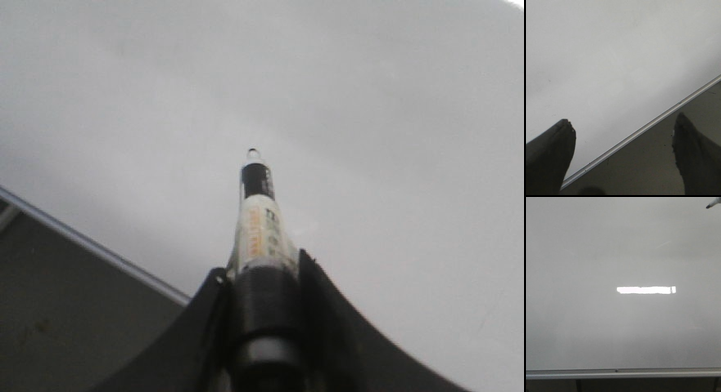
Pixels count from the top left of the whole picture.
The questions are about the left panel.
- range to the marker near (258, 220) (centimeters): 12.7
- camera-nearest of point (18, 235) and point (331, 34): point (331, 34)
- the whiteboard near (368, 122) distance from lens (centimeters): 31.9
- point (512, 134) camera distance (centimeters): 28.5
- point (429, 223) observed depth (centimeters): 33.3
